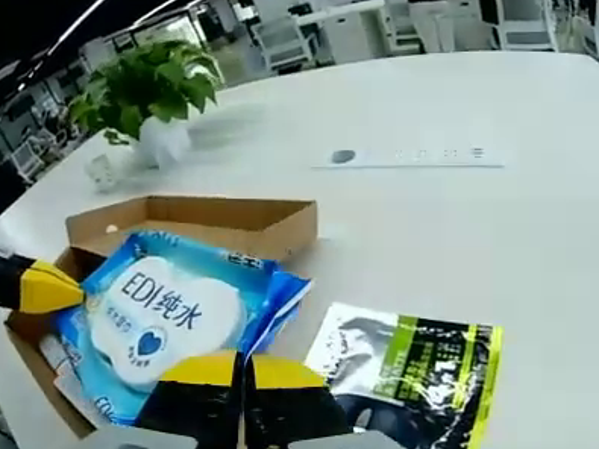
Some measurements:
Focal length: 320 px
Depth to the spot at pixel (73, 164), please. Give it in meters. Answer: Somewhere near 1.173 m.
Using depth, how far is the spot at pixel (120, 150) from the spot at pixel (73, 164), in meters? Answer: Just about 0.409 m.
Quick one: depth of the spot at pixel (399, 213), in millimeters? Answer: About 367 mm.
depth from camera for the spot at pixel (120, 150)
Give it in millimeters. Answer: Maybe 1007 mm.
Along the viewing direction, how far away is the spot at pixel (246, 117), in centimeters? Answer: Roughly 80.5 cm.
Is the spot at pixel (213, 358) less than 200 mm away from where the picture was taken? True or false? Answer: true
